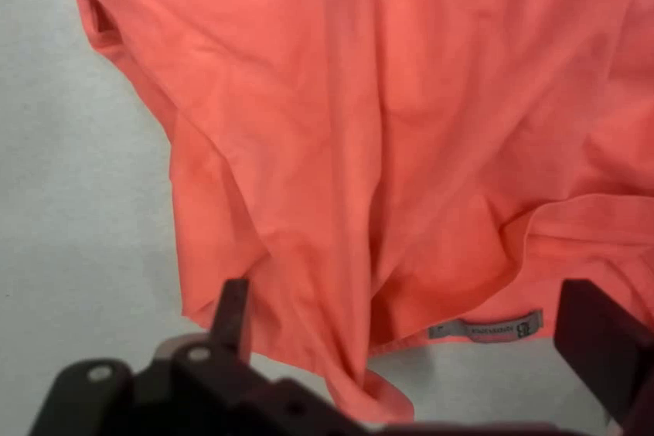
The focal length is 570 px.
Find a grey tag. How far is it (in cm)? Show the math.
Pixel: (510, 330)
Edge pixels: (429, 337), (542, 323)
Apparent size = sqrt((542 - 429)^2 + (337 - 323)^2) = 114 px
Physical size ≈ 6.4 cm
Depth = focal length * physical size / apparent size = 570 * 6.4 / 114 = 32.0 cm
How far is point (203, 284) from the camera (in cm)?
31.9
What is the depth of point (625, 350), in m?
0.13
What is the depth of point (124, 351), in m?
0.38
